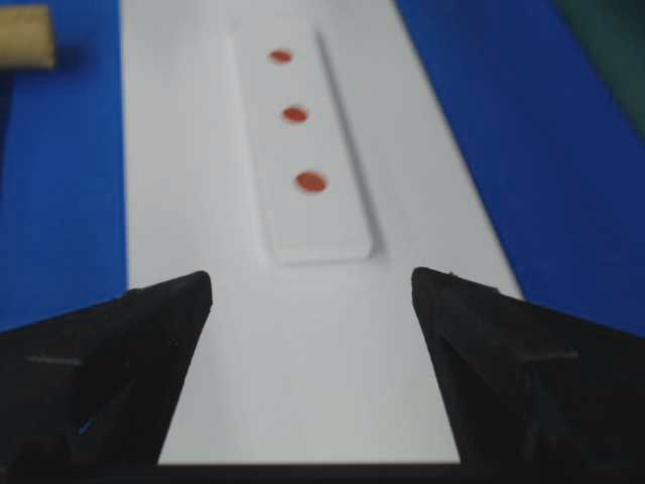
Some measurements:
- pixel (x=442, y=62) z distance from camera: 51.4 cm.
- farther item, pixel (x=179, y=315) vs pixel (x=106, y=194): Pixel (x=106, y=194).
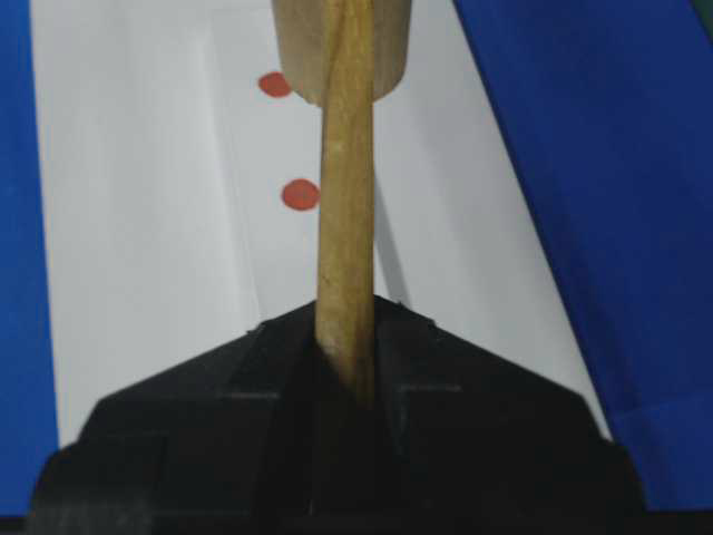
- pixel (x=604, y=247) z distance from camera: 35.6 cm.
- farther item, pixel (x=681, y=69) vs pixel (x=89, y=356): Pixel (x=681, y=69).
